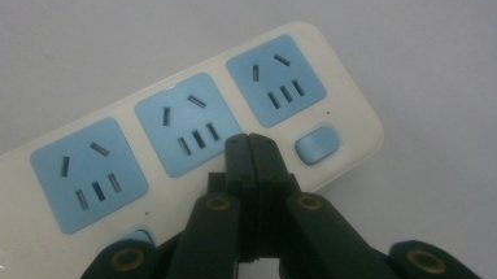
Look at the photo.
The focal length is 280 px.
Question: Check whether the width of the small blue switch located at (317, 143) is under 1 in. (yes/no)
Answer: yes

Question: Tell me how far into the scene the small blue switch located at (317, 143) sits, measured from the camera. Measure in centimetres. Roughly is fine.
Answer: about 11 cm

